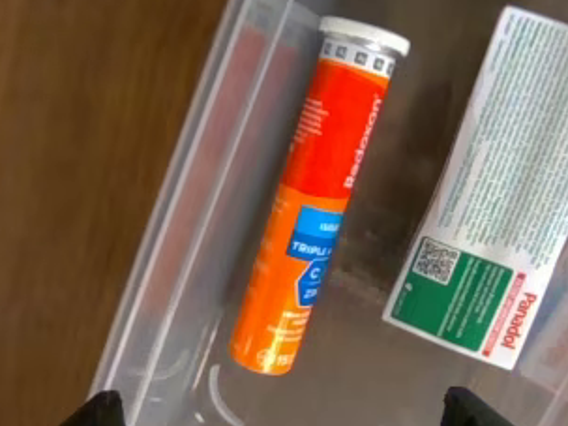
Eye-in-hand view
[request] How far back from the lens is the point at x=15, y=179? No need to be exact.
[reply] 290 millimeters
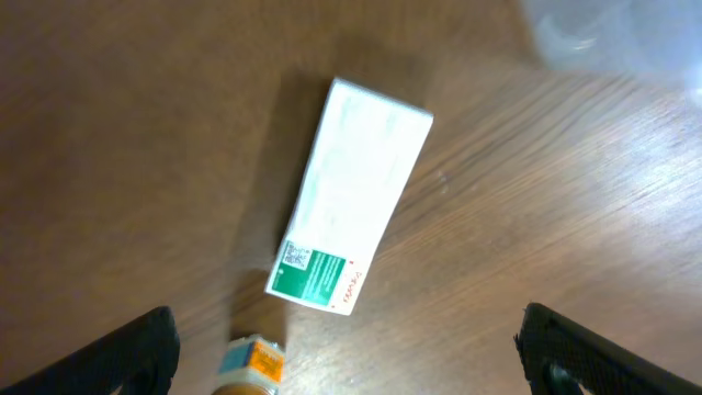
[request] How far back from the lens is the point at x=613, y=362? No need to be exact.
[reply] 64 millimeters
